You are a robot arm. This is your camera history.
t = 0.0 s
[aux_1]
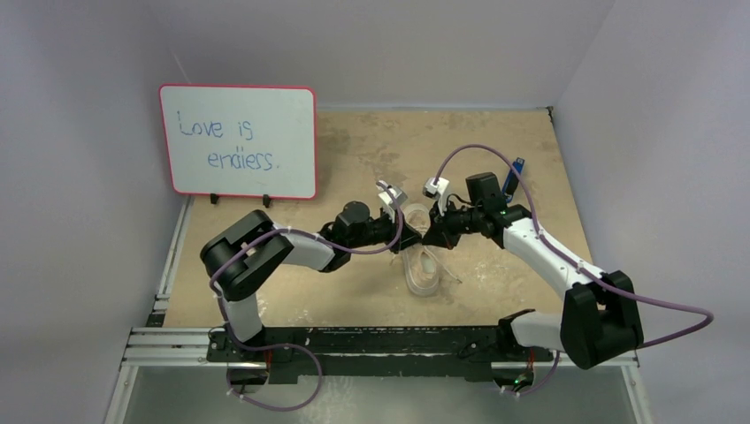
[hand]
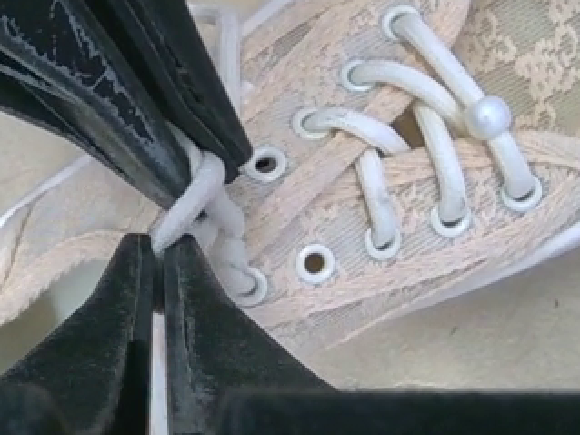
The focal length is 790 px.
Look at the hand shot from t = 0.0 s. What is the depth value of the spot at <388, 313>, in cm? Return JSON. {"result_cm": 18.6}
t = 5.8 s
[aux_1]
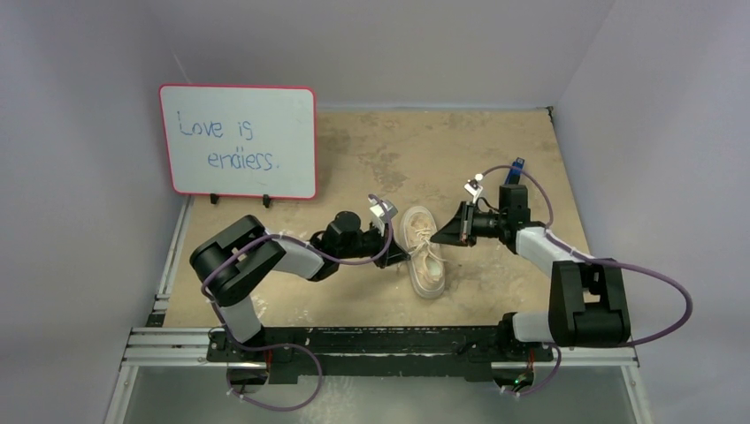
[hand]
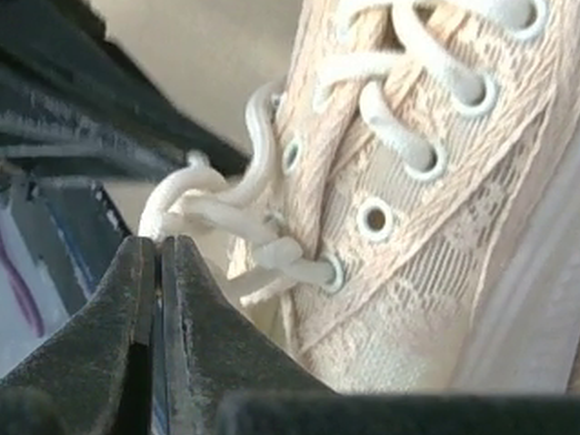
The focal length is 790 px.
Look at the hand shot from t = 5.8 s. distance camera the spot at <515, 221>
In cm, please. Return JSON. {"result_cm": 15.4}
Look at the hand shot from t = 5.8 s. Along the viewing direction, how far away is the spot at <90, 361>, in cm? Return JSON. {"result_cm": 8.5}
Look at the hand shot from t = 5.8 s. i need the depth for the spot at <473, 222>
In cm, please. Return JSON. {"result_cm": 15.5}
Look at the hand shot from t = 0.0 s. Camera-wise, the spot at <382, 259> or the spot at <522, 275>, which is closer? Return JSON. {"result": "spot at <382, 259>"}
